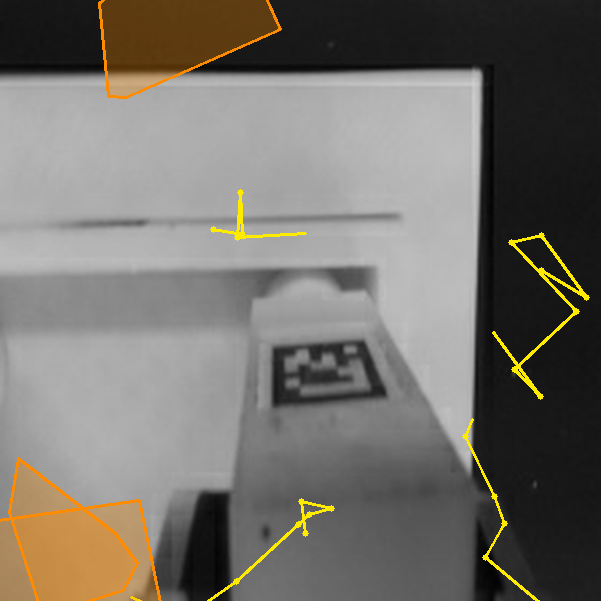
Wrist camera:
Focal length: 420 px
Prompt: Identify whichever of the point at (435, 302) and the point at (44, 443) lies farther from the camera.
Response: The point at (44, 443).

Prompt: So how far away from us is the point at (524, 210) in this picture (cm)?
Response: Roughly 14 centimeters.

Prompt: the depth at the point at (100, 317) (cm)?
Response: Roughly 14 centimeters.

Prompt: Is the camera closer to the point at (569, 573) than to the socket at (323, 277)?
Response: No.

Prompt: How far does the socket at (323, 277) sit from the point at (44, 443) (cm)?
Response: Roughly 10 centimeters.

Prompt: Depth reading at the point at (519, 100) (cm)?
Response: Roughly 14 centimeters.

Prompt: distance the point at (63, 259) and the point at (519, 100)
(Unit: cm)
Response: Roughly 14 centimeters.

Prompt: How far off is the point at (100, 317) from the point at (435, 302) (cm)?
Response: Roughly 11 centimeters.

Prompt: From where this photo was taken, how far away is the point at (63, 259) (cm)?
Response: Roughly 11 centimeters.

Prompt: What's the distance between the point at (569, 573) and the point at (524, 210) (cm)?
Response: Roughly 8 centimeters.

